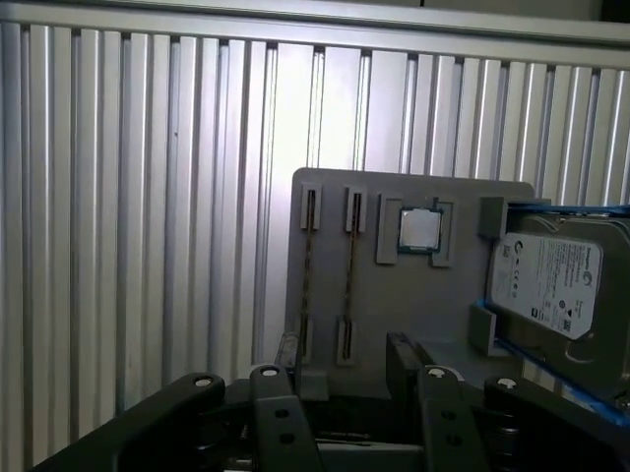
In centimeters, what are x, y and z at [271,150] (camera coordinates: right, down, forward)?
(-3.7, -7.5, 32.3)

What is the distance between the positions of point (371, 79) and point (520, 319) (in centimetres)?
22.0

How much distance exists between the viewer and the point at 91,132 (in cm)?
31.8

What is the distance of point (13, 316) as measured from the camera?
0.33m

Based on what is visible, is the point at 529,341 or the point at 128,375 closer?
the point at 529,341

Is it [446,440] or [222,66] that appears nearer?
[446,440]

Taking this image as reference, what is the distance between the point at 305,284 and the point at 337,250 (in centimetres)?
3.9

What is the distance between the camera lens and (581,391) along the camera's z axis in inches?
8.71

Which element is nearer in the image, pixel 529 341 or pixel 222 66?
pixel 529 341

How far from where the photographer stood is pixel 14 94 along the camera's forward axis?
313 millimetres

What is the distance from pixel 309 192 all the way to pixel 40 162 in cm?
22.4

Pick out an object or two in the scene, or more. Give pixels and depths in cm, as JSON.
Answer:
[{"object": "grey holder", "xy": [393, 316], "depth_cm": 33.2}, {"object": "ram", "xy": [350, 274], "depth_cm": 32.4}]

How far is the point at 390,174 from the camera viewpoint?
32.1cm

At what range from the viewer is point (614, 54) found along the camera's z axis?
1.069 ft

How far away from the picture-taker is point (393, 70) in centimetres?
32.0

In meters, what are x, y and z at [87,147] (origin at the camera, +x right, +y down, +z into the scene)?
(-0.189, -0.077, 0.319)

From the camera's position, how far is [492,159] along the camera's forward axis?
335 mm

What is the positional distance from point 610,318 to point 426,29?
254 mm
